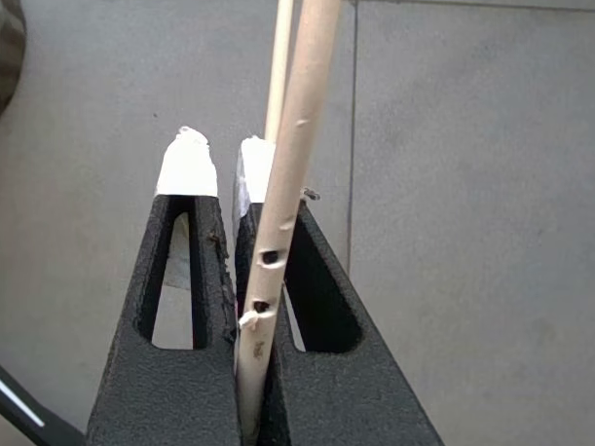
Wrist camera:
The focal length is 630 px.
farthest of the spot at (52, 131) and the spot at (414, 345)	the spot at (414, 345)
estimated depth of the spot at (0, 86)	590 millimeters
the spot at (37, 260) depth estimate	678 millimeters
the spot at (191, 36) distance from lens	700 millimeters
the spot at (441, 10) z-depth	759 millimeters
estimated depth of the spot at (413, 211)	771 millimeters
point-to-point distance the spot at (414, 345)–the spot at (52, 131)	481 millimeters
